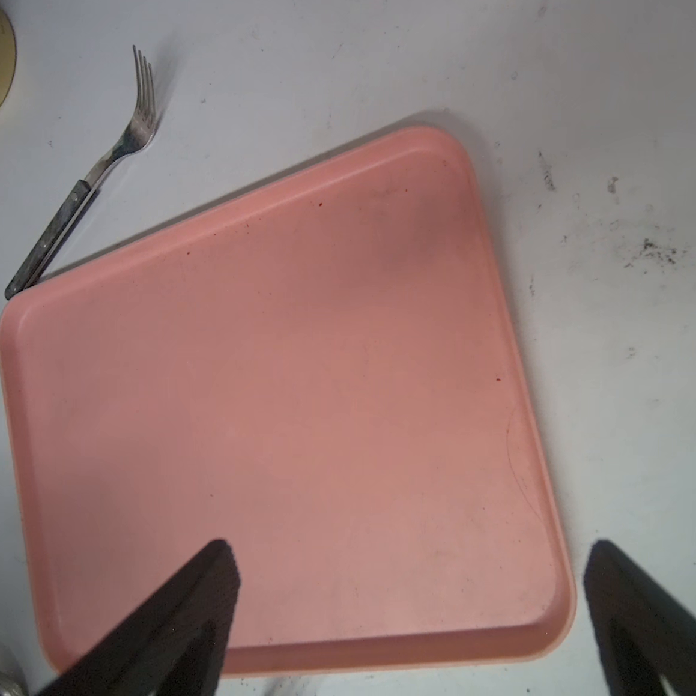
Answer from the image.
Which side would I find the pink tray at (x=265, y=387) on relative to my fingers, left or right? Relative to the gripper, the pink tray at (x=265, y=387) is on the left.
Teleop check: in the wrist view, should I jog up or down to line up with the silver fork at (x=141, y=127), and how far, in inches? Measured in the wrist cam image, the silver fork at (x=141, y=127)'s vertical distance from the end effector's aim line is 3 in up.
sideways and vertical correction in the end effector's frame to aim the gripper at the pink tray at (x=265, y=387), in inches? To center the pink tray at (x=265, y=387) on the tool axis, the gripper moves 4 in left and 2 in down.
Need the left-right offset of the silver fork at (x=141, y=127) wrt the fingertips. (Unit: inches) Seen from the wrist camera, the silver fork at (x=141, y=127) is offset from the fingertips by 8 in left.
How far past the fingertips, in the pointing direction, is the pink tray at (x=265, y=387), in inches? Depth-wise, along the approach, the pink tray at (x=265, y=387) lies in front of the fingers by 6 in.
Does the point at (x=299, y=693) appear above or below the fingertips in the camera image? In the camera image, the point at (x=299, y=693) is below the fingertips.
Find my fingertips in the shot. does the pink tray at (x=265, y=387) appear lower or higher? In the shot, the pink tray at (x=265, y=387) appears higher than the fingertips.
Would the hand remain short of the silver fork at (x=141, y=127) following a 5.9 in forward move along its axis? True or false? True.
